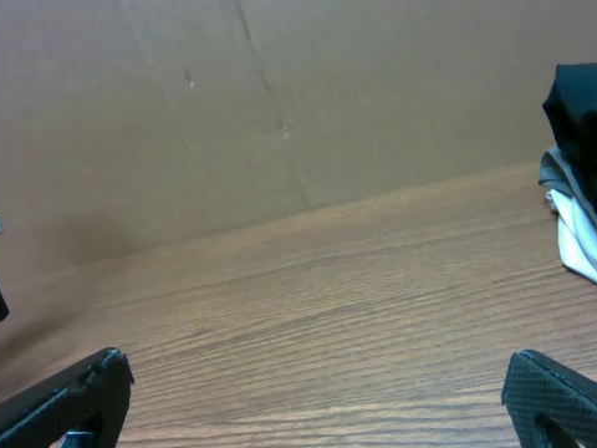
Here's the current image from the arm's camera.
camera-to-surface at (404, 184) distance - 61.0 cm
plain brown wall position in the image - (295, 101)
